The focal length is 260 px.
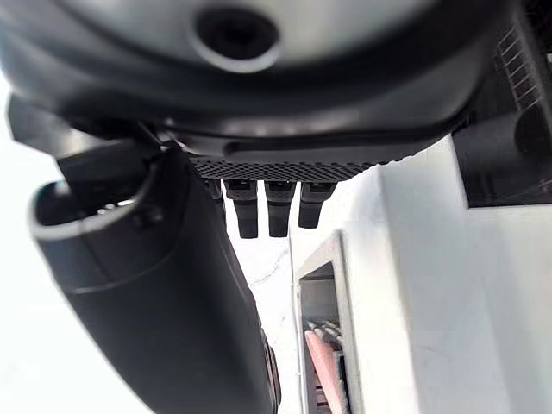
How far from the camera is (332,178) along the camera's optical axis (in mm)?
91

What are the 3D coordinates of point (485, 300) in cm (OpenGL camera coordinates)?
(9.1, -3.7, -11.3)

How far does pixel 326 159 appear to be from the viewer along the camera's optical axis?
0.222 feet

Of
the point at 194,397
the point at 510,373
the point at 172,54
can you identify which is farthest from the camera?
the point at 510,373

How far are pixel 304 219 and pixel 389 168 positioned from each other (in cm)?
5.4

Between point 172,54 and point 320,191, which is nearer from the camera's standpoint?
point 172,54

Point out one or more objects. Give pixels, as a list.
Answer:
- pink plate (323, 371)

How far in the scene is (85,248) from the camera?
47 mm

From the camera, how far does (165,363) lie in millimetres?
60

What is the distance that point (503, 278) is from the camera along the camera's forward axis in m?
0.121

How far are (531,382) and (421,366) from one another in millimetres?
56

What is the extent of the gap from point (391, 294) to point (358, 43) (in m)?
0.100

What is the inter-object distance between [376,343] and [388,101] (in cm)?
11.9

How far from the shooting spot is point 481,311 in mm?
110

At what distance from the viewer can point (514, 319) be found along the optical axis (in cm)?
11.5

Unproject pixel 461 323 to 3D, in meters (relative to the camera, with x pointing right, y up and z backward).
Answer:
(0.076, -0.043, -0.106)

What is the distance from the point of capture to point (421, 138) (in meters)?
0.061

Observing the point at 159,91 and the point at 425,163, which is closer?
the point at 159,91
